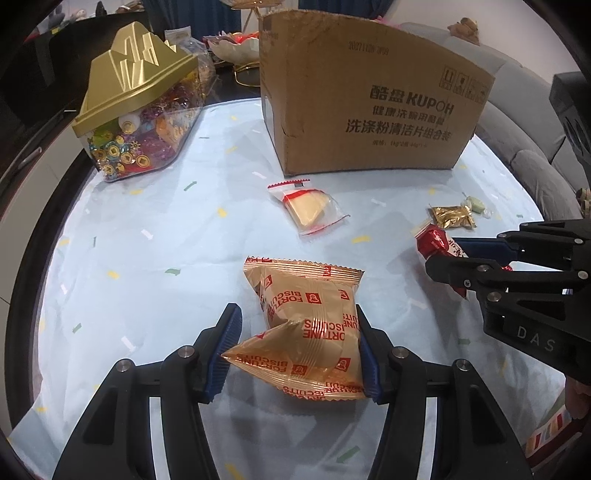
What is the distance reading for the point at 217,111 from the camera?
300mm

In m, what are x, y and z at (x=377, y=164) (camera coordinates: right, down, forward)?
(0.088, -0.090, 0.213)

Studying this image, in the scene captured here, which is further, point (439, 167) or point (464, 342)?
point (439, 167)

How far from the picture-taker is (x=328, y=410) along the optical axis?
4.20 inches

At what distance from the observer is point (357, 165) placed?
208 millimetres

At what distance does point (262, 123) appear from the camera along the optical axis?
0.269 metres

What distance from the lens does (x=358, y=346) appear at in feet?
0.270

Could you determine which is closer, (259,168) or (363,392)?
(363,392)

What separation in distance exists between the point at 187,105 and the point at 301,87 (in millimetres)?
209

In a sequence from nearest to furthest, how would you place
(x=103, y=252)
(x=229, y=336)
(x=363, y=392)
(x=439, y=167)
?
(x=363, y=392), (x=229, y=336), (x=103, y=252), (x=439, y=167)

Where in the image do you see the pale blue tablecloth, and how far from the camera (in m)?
(148, 259), 0.156 m

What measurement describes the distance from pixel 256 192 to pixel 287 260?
3.74 inches

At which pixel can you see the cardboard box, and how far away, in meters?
[369,111], 0.156 meters

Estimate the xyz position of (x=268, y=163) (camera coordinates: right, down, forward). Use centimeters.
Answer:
(-2.5, -8.9, 21.8)

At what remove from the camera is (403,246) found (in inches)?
6.66

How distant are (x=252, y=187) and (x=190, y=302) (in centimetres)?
11.5

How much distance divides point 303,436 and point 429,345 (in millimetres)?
101

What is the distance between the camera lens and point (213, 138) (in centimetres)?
25.0

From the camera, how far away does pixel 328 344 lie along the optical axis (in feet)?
0.255
